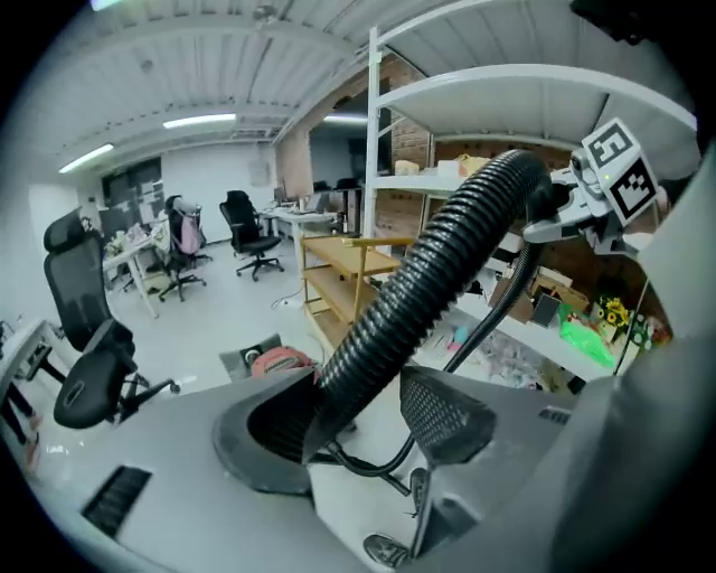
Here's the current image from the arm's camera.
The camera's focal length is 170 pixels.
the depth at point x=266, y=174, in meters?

In this image, the depth of point x=266, y=174 is roughly 3.880m.

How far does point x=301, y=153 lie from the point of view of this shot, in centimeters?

Relative to the camera, point x=301, y=153 sits at a depth of 261.1cm.

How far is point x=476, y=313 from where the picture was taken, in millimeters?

The range from the camera to point x=476, y=313 is 571mm.

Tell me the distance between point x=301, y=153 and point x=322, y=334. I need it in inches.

Measured in 3D, the distance from point x=301, y=153 to point x=322, y=334 is 129.1in.

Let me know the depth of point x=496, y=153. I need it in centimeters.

Looking through the camera, point x=496, y=153 is about 73.8cm away.

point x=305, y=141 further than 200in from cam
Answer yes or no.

No

